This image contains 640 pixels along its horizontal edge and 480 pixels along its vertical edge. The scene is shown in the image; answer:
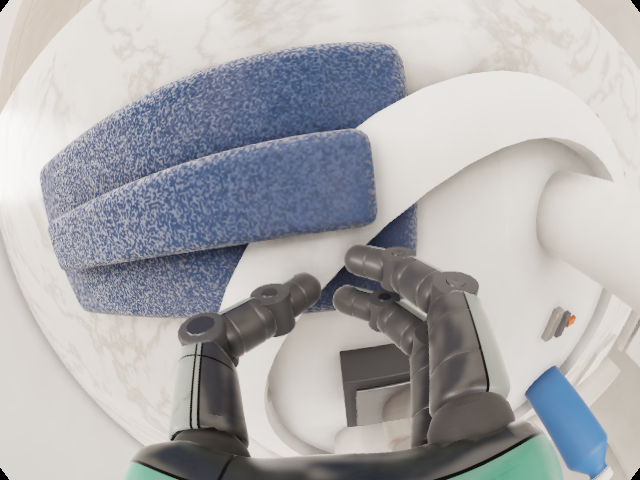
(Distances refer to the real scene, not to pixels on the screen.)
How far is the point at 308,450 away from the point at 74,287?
382 mm

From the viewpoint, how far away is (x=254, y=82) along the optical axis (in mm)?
107

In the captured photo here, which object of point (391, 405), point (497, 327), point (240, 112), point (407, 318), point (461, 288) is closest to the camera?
point (461, 288)

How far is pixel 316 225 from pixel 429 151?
0.072 meters

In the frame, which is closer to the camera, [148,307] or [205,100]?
[205,100]

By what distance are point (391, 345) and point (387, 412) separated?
6.0 cm

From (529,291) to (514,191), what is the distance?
0.121m

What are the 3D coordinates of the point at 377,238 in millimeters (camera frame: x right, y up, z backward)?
(34, 1, -139)

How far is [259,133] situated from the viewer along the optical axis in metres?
0.117

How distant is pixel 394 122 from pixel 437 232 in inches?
3.32

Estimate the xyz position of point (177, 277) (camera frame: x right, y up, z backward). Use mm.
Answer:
(-102, -27, -148)

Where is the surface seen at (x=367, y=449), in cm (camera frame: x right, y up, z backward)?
(5.6, -24.7, -19.8)

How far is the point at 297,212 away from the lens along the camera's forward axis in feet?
0.363

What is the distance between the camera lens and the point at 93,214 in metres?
0.107

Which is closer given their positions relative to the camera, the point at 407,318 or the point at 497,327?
the point at 407,318

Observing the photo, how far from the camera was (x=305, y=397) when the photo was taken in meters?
0.219

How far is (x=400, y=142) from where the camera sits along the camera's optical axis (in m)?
0.112

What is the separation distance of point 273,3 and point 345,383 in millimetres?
291

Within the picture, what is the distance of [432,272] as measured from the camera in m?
0.080

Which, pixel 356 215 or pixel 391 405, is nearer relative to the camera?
pixel 356 215

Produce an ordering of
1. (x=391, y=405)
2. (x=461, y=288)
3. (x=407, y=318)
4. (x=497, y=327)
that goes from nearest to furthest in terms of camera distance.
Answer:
(x=461, y=288)
(x=407, y=318)
(x=391, y=405)
(x=497, y=327)

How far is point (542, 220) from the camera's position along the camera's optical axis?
0.143 metres

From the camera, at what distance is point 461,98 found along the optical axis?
10.4 centimetres
